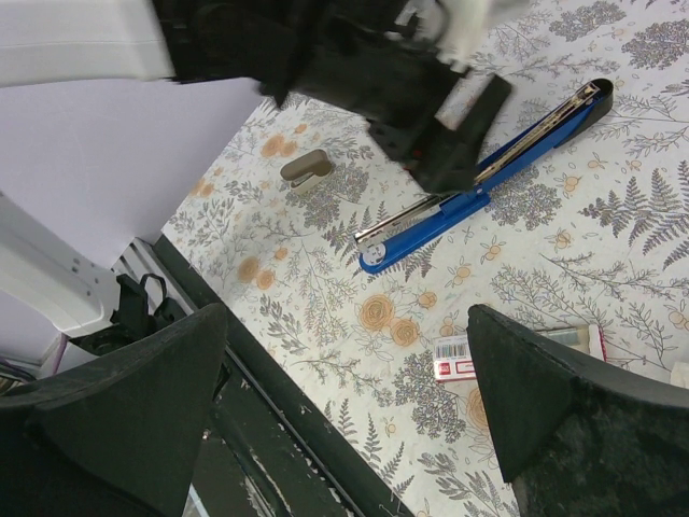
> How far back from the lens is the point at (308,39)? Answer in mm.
It's roughly 251 mm from the lens.
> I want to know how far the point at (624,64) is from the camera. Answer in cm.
42.0 cm, roughly.
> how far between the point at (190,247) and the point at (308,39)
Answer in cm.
My estimate is 49.0 cm.
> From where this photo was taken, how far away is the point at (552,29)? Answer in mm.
487 mm or so.
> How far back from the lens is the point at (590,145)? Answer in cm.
Close to 40.1 cm.
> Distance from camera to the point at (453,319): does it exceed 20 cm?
Yes.
